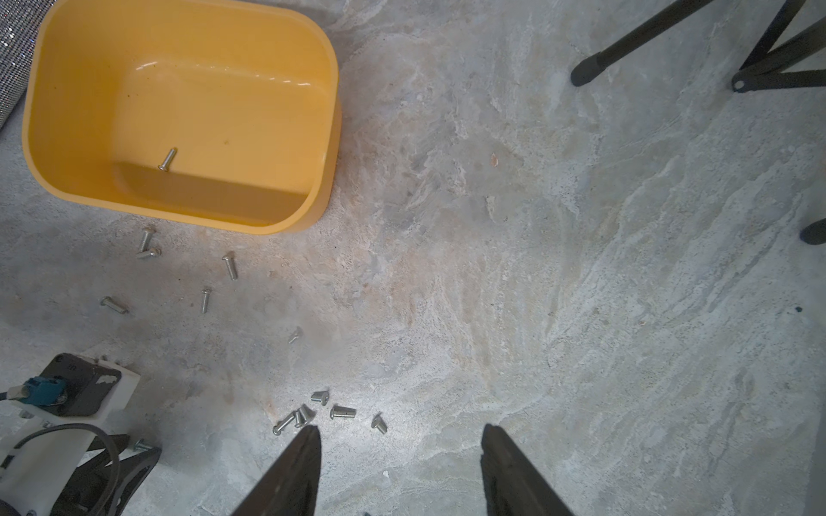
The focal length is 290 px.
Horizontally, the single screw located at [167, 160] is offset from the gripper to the left.
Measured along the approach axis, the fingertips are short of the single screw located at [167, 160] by 9.6 in.
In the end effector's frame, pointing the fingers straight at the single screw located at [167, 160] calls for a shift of 9.3 in left and 2.1 in up.
